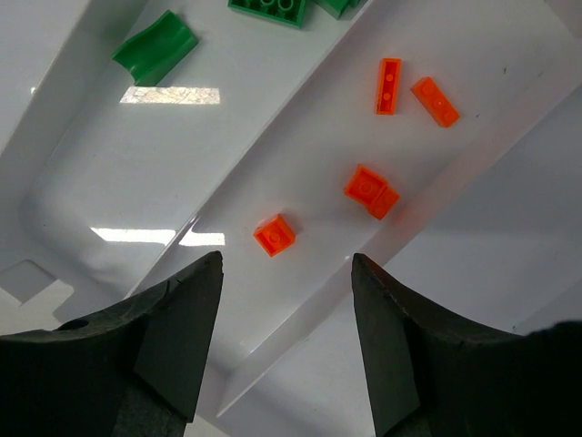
distance gripper fingertips→the small orange lego at (x=275, y=236)?
3.9 centimetres

Please estimate the fingertips' distance from the white tray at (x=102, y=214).
11.4 centimetres

